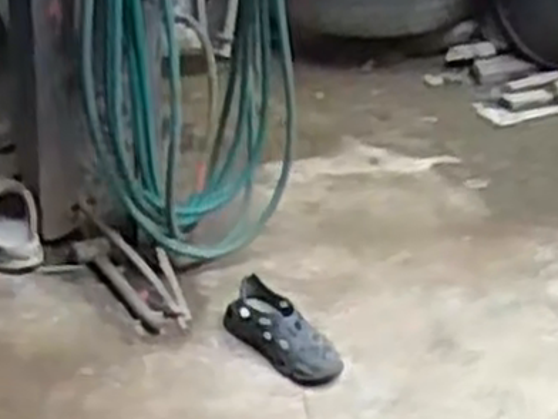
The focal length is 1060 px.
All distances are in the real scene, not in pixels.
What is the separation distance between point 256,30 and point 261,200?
500 mm

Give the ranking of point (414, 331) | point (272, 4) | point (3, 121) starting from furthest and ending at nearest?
1. point (272, 4)
2. point (3, 121)
3. point (414, 331)

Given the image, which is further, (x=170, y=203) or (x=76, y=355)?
(x=170, y=203)

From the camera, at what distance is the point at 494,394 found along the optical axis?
1.88 meters

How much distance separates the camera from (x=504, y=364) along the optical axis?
6.584 feet

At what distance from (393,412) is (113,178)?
29.57 inches

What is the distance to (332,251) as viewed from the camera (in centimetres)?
248.1

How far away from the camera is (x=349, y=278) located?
231.6cm

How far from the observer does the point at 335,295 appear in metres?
2.23

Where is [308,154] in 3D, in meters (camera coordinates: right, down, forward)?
(0.081, -0.152, 2.953)

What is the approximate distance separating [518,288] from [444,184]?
0.65 meters

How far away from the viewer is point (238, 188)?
89.68 inches

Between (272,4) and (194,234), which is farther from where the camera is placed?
(272,4)

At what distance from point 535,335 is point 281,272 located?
0.54m

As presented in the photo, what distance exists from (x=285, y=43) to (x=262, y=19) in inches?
4.44

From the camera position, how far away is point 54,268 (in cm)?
207.2

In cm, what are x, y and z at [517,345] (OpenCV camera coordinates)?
(47.8, 27.3, 210.9)

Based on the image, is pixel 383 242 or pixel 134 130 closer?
pixel 134 130

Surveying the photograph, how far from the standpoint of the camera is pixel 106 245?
6.956ft

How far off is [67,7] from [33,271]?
1.670ft

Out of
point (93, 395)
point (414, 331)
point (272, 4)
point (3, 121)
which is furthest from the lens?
point (272, 4)

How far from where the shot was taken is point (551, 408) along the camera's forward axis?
1866 mm

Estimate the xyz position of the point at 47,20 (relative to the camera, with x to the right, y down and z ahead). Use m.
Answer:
(-0.420, -0.341, 1.937)
